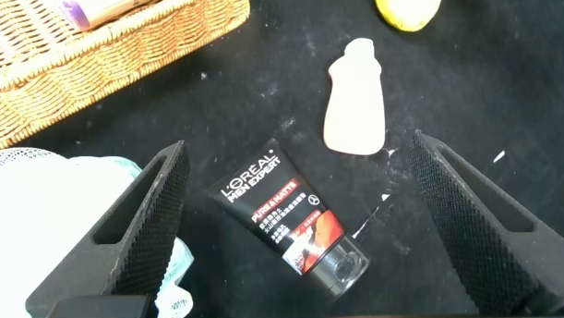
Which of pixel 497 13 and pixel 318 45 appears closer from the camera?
pixel 318 45

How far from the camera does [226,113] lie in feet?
0.872

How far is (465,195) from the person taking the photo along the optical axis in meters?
0.087

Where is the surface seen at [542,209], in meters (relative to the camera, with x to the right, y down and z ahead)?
(0.272, 0.053, 0.316)

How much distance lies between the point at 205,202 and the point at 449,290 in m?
0.226

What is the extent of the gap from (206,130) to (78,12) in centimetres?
12.5

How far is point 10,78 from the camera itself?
17.1 cm

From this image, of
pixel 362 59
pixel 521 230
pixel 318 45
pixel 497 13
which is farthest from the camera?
pixel 497 13

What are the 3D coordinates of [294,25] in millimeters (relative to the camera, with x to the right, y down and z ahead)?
(12, -138, 308)

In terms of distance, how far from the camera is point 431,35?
0.348 m

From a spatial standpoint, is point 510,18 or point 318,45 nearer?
point 318,45

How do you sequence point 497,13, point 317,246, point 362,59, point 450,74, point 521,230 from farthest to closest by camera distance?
point 497,13
point 450,74
point 362,59
point 317,246
point 521,230

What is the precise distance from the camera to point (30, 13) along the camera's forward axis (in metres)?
0.244

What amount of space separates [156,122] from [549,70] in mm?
467

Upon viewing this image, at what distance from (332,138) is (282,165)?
0.051m

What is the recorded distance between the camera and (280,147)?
0.265 m

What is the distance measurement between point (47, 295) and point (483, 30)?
18.47 inches

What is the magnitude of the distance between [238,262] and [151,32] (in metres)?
0.188

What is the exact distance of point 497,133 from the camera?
1.084 ft

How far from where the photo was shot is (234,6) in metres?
0.266

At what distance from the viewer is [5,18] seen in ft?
0.781

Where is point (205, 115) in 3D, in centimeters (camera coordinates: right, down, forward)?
(-6.7, -3.9, 26.1)

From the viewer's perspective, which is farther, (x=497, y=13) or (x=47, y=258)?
(x=497, y=13)
